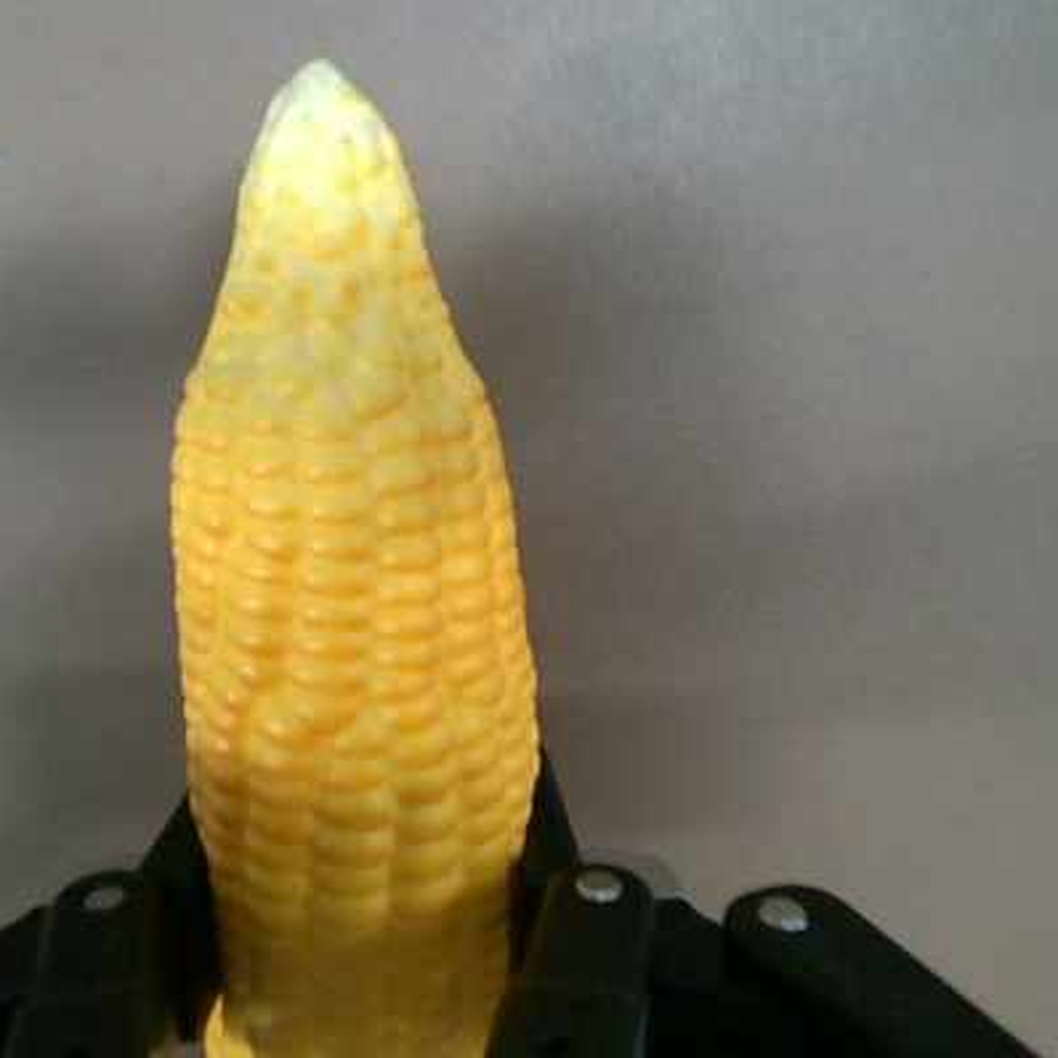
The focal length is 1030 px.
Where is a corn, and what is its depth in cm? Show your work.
Pixel: (349, 591)
Opposite edges: (177, 574), (514, 551)
Size in the image = √((514 − 177)² + (574 − 551)²) = 338 px
Physical size ≈ 4.1 cm
Distance from the camera = focal length × physical size ÷ size in the image = 1030 × 4.1 ÷ 338 = 12.5 cm
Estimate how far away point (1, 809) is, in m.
0.185
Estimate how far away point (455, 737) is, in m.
0.120
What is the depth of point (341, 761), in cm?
11.7
